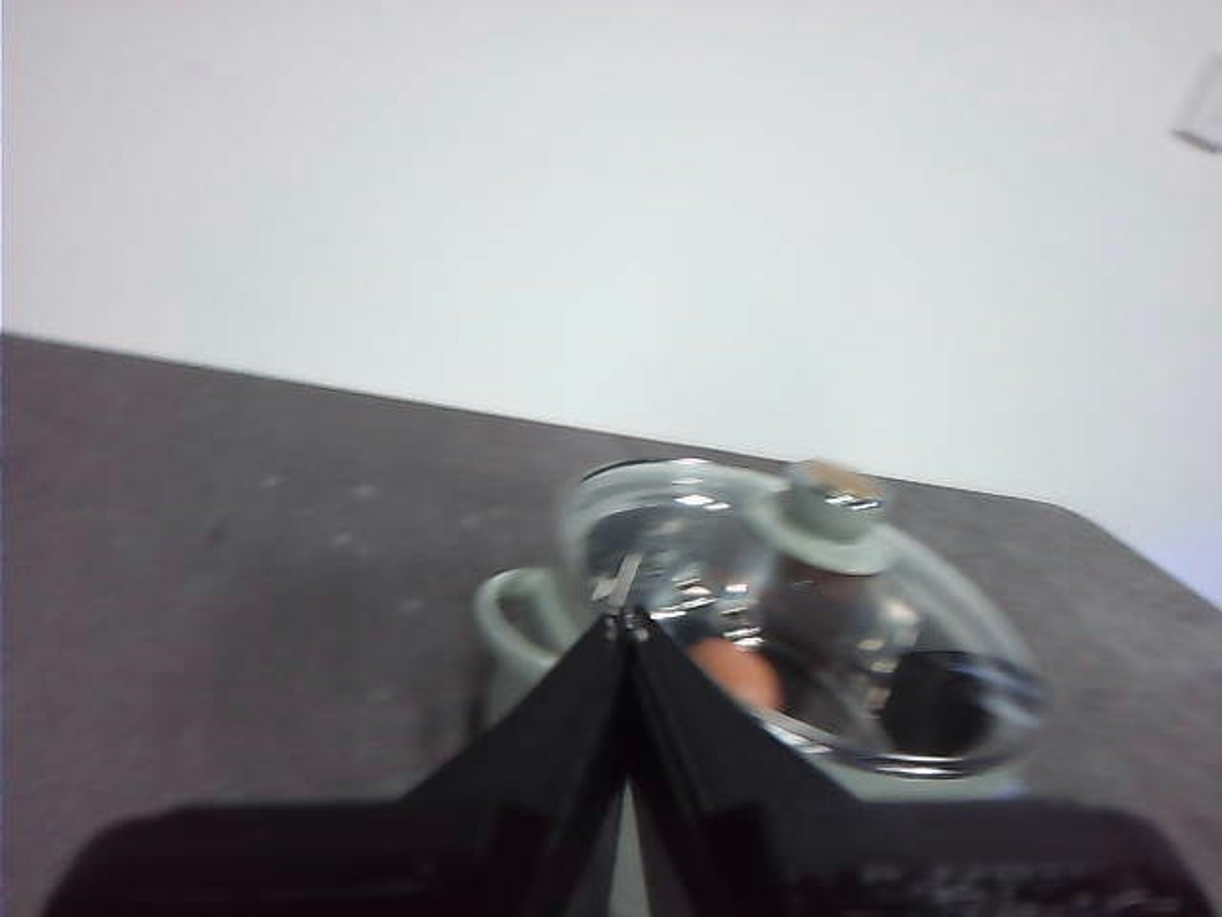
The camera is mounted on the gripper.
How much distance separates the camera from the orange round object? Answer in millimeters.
417

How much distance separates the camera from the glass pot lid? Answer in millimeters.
477

